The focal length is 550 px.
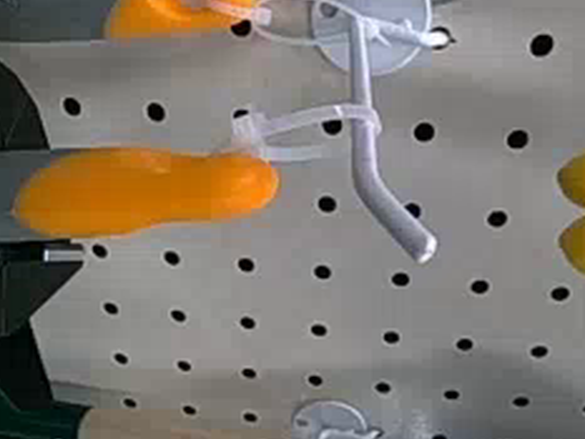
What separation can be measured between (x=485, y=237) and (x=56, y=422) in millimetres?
195

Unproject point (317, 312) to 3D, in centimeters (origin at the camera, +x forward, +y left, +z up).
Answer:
(21.4, -1.0, -3.7)

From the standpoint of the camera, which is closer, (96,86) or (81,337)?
(96,86)

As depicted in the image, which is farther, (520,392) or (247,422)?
(247,422)

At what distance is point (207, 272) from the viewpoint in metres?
0.211

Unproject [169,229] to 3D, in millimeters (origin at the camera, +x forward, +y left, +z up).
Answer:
(203, 45, -4)

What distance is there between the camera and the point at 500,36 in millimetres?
154

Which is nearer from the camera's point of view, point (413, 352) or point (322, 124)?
point (322, 124)

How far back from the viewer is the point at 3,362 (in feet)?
0.829

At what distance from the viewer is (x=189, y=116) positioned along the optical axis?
179mm

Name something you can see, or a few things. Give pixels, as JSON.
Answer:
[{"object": "thin white tie", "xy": [302, 124]}, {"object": "white hook", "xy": [367, 166]}, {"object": "paintbrush", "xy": [146, 189]}]

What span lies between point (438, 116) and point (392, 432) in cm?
15.1

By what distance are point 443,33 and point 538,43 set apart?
0.027 meters

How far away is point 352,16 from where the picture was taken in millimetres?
150

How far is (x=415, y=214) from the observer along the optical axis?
0.187m

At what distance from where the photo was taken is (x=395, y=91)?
0.166 meters

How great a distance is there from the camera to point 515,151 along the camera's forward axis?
0.171 meters

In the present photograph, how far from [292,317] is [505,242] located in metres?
0.086
